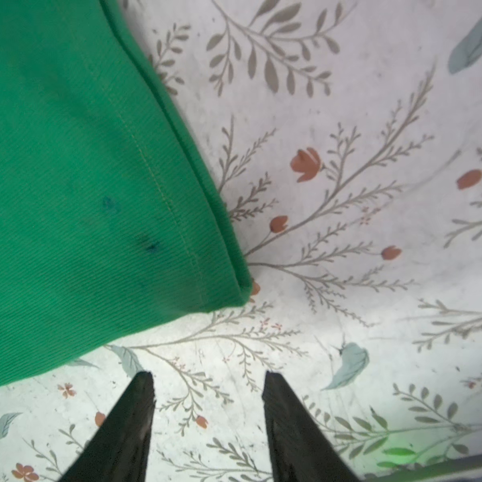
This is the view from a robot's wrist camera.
Moving straight along its axis, the tool tip reaches the level of the green cloth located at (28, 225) after 5.3cm.
I need to move sideways to line up with the green cloth, and the move is 8.3cm to the left.
